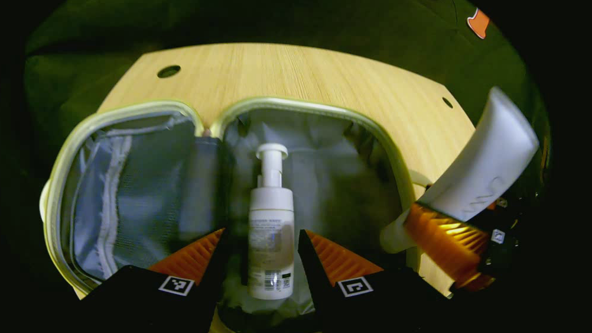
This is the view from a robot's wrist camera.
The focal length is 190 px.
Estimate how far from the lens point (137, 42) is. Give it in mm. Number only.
248
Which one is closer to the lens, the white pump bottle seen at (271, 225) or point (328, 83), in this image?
white pump bottle seen at (271, 225)
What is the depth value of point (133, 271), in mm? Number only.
50
